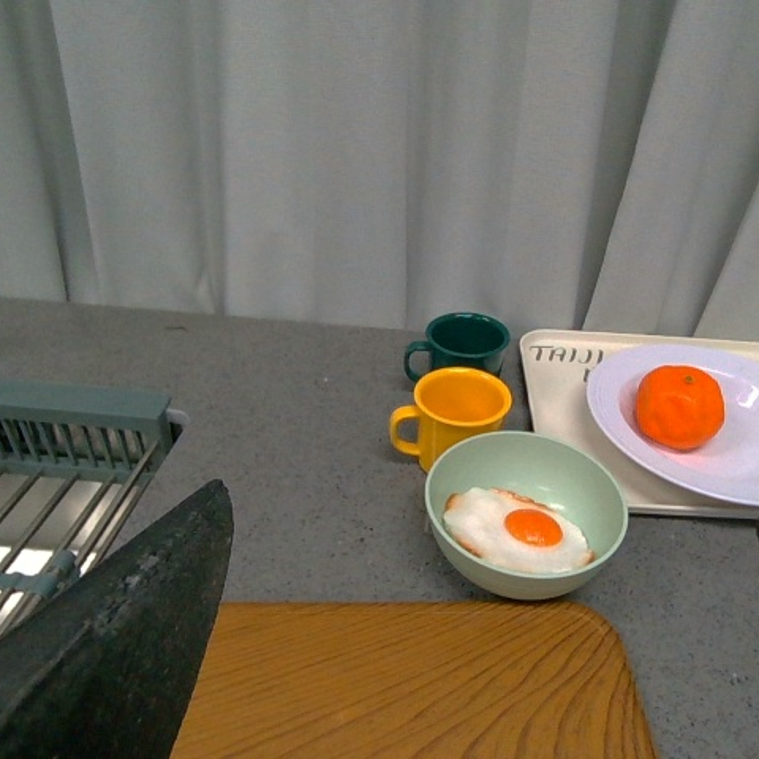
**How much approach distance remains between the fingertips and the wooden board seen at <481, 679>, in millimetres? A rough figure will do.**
147

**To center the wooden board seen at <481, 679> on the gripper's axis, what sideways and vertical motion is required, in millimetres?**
18 right, 254 down

